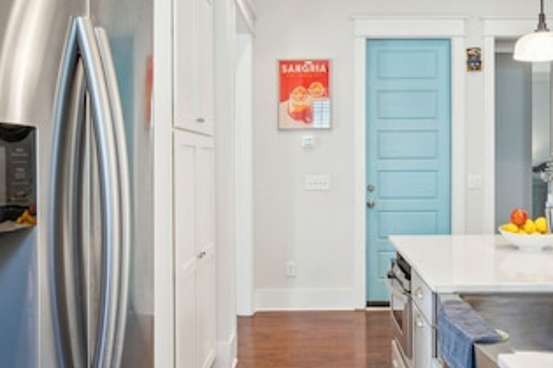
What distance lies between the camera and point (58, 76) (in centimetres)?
80

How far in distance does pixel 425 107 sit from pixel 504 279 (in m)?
2.71

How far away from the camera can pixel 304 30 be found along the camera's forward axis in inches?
168

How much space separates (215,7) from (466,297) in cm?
224

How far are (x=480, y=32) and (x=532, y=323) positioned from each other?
10.2ft

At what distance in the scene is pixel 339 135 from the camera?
4.28m

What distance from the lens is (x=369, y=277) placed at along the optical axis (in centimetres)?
434

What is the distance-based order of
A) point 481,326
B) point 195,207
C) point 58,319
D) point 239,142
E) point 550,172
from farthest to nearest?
point 239,142 > point 195,207 > point 550,172 > point 481,326 > point 58,319

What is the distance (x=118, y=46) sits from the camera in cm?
101

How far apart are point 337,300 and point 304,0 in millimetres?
2538

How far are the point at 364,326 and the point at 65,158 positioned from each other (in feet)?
11.0

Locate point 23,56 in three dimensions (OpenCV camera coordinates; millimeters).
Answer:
(-334, -173, 730)

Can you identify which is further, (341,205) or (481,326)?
(341,205)

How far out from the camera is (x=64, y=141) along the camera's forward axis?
2.71 ft

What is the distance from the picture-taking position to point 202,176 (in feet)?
9.40

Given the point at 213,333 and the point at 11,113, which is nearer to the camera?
the point at 11,113

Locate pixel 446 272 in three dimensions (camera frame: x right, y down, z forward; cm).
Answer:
(63, 32, 184)

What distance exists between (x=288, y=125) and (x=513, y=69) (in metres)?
2.65

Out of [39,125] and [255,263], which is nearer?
[39,125]

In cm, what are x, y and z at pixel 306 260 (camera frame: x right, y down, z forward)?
(27, 63, 436)

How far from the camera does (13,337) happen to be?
79 centimetres

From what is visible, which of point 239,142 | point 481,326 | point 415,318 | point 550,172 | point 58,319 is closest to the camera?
point 58,319

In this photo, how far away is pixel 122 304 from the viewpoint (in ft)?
3.08
